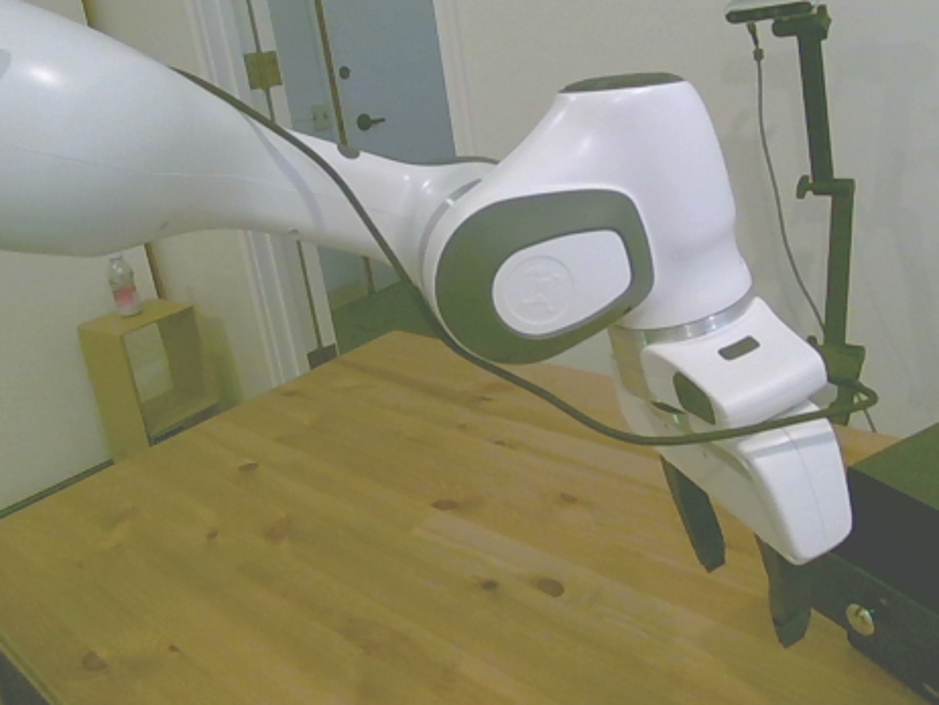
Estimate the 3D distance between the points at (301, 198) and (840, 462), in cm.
32.1
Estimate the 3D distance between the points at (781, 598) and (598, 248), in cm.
23.8
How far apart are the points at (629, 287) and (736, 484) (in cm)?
13.4
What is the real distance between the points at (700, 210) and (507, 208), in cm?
10.2
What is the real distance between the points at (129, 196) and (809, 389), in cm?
33.0
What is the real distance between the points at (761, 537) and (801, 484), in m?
0.074
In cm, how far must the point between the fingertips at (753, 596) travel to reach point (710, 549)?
4.2
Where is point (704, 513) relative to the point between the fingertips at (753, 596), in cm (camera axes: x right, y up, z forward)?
-2.6, 4.5, 2.6
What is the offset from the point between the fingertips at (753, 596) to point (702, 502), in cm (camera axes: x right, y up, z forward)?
-2.7, 5.3, 2.4
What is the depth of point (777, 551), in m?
0.435
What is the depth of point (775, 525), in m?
0.406
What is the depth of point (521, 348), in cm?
38.8
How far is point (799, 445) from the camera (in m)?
0.390
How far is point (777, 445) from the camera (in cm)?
38.9
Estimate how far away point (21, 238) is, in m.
0.332
